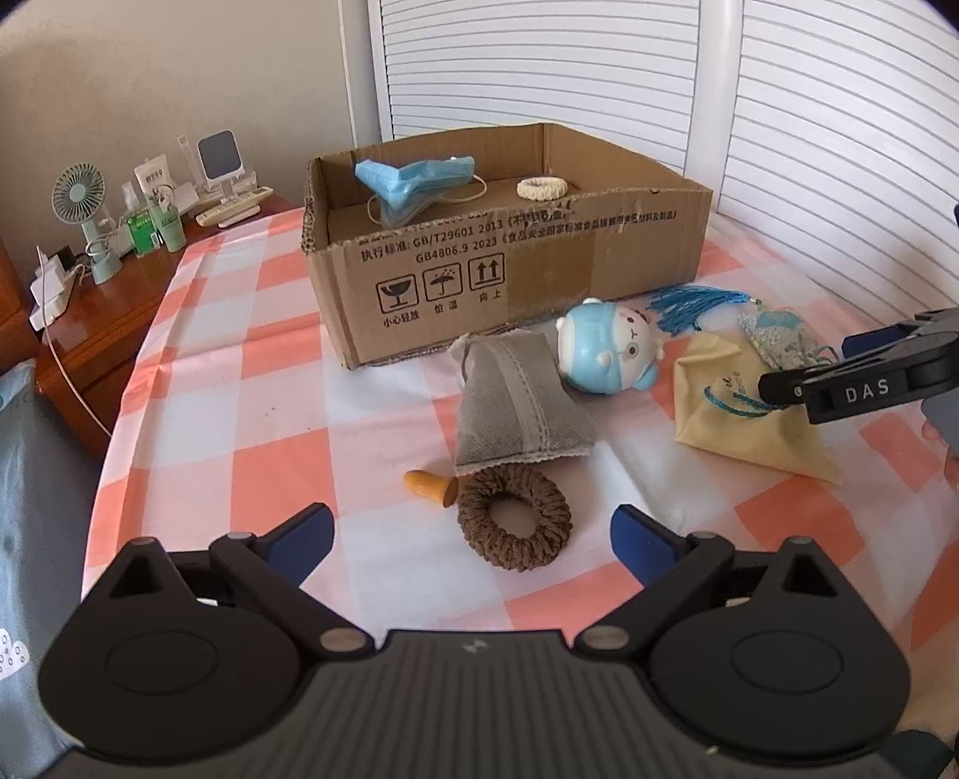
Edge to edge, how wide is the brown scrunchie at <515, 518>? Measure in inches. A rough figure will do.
2

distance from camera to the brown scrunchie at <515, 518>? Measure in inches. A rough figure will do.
7

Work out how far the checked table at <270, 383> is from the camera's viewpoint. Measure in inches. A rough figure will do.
10

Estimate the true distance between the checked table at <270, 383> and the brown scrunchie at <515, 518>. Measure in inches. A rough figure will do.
7

